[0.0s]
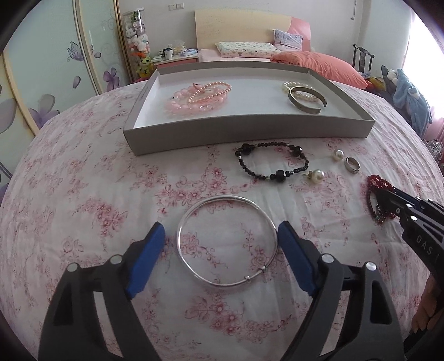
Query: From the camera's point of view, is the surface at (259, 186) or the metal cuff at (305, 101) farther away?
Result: The metal cuff at (305, 101).
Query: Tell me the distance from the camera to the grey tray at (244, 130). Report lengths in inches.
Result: 6 in.
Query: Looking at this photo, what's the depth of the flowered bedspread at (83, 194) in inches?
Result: 5 in.
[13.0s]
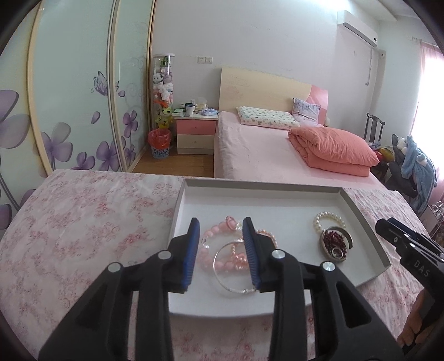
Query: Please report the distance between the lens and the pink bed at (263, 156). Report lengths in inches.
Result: 44 in.
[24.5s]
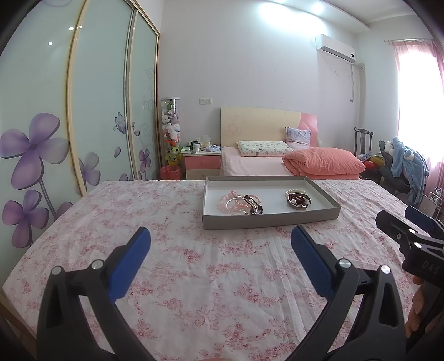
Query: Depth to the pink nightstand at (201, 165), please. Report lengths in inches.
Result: 82 in.
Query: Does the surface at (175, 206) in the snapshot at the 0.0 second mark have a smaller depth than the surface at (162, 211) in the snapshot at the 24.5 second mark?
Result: Yes.
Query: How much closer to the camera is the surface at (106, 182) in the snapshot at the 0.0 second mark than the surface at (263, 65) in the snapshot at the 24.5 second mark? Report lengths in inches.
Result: 71 in.
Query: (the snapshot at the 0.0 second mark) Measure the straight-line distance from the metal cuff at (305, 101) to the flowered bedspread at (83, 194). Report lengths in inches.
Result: 13 in.
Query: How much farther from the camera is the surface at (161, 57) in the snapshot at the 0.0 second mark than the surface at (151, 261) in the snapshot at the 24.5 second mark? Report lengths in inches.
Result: 46 in.
